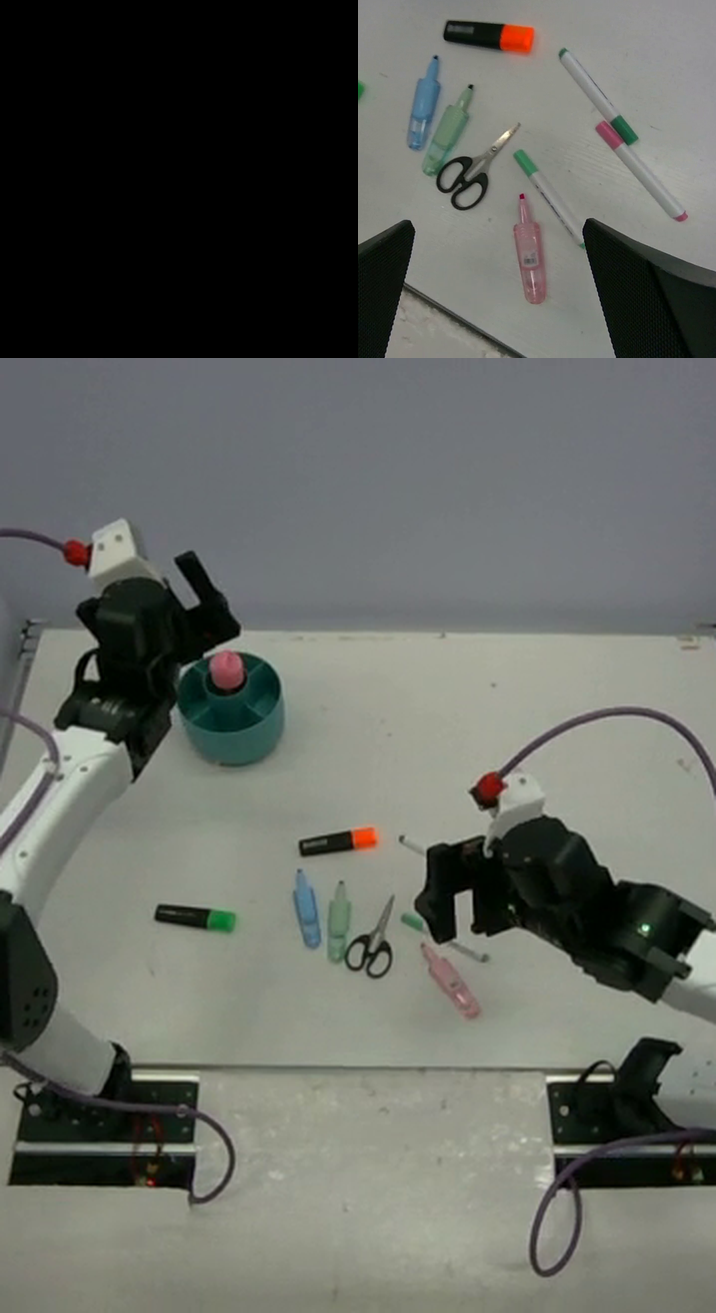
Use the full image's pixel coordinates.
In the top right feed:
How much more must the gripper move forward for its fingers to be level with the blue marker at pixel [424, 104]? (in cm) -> ~20 centimeters
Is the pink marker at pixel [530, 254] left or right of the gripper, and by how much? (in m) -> right 0.03 meters
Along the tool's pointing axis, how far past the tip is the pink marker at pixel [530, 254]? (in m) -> ~0.06 meters
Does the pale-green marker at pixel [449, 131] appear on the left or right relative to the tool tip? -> left
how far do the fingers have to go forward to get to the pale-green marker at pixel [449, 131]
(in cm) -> ~17 centimeters
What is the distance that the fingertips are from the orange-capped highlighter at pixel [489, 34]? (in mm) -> ~248 millimeters
